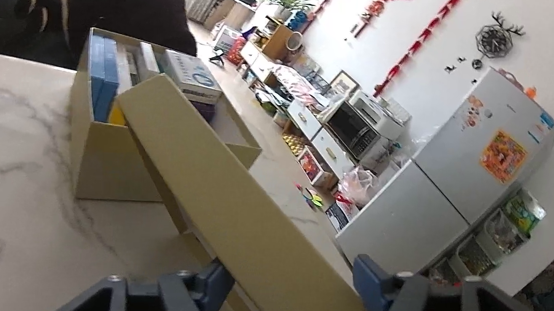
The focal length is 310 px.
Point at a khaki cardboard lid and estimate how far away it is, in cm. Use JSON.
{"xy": [293, 285], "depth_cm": 12.7}
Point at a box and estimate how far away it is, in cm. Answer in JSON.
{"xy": [188, 71], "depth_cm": 48.6}
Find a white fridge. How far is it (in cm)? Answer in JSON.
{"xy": [499, 135], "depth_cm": 133.7}
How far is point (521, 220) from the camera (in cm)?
143.4
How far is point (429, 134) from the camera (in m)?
2.161
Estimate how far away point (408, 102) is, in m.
2.315
